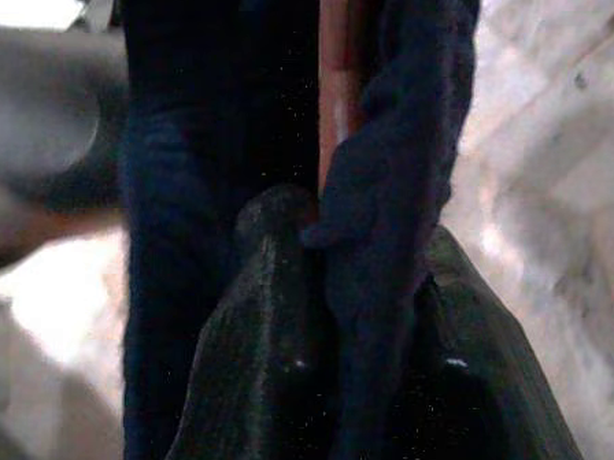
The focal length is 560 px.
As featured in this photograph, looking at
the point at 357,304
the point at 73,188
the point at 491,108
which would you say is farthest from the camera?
the point at 491,108

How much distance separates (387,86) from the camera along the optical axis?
0.064m

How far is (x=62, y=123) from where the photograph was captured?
0.208 metres

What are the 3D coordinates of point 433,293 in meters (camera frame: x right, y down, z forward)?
(0.015, 0.008, 0.066)

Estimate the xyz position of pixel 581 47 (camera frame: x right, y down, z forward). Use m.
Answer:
(0.431, -0.287, 0.850)

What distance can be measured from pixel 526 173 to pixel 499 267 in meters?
0.153

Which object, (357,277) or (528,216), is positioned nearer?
(357,277)

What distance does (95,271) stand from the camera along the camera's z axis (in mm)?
863

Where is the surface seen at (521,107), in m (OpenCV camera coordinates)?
(0.333, -0.191, 0.849)

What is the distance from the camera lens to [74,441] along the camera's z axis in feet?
2.891

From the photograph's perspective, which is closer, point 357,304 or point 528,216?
point 357,304

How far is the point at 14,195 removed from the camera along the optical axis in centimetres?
20.0

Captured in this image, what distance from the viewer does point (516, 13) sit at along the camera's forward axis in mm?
846

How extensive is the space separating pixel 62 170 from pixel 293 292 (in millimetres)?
171

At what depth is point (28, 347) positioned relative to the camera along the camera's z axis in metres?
0.875

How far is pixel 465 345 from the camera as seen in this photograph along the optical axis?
0.202 ft

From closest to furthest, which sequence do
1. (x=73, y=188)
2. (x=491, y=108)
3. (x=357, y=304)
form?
(x=357, y=304) < (x=73, y=188) < (x=491, y=108)

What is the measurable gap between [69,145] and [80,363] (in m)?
0.757

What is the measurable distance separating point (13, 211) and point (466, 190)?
2.422ft

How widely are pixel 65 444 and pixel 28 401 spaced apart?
0.089 m

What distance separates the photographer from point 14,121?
0.201m

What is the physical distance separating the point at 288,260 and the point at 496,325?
0.026 meters
